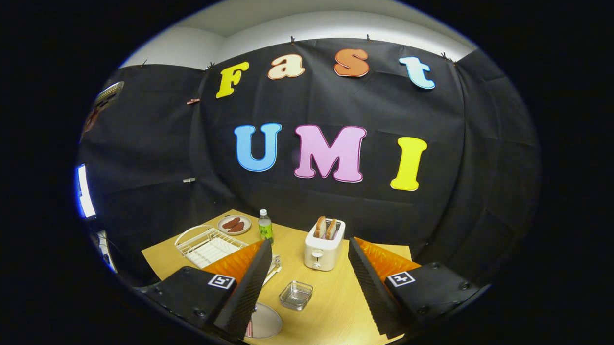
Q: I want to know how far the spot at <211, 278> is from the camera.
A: 2.4 inches.
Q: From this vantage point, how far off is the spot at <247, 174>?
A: 37.2 inches.
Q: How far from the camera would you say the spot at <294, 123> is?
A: 31.5 inches.
